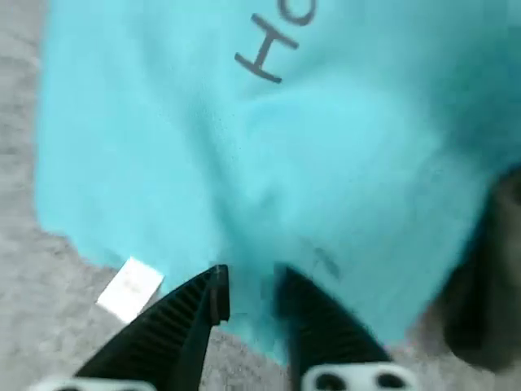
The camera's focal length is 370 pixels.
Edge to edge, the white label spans 0.7 inches.
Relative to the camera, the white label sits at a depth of 5.9 inches.
